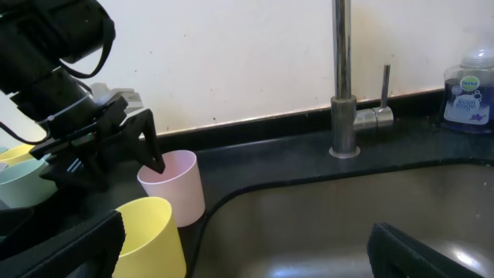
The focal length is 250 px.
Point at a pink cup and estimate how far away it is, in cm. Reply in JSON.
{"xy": [175, 185], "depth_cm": 30.6}
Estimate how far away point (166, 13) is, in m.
0.433
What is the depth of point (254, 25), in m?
0.438
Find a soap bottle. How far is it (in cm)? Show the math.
Location: (467, 107)
Edge pixels: (466, 53), (466, 131)
Size in the image = 131 − 53 = 78 px
Actual size ≈ 13.1 cm
Distance from the camera = focal length × actual size / size in the image = 250 × 13.1 / 78 = 42.0 cm
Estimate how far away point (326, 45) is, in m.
0.448
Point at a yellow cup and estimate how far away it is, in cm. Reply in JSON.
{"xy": [151, 259], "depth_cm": 21.6}
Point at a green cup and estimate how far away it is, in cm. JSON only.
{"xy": [26, 189], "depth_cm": 38.5}
